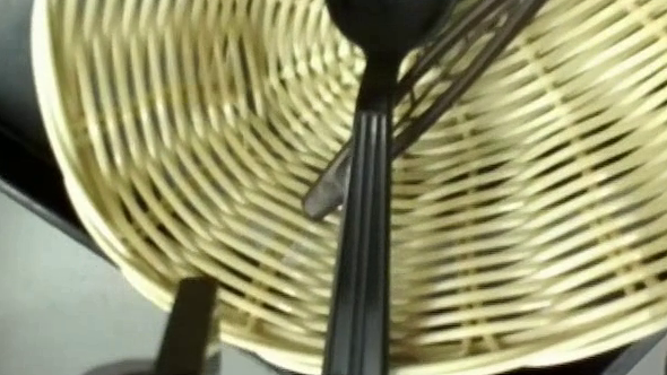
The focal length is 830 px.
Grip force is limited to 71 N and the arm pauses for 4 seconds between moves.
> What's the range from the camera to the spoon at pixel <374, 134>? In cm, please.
21.7
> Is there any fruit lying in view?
No, there is no fruit in view.
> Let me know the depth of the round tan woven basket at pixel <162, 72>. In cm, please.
22.1
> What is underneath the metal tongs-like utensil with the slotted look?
A round woven basket
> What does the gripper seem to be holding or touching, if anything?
Possibly the black spoon, but it's unclear
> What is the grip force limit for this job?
71 N
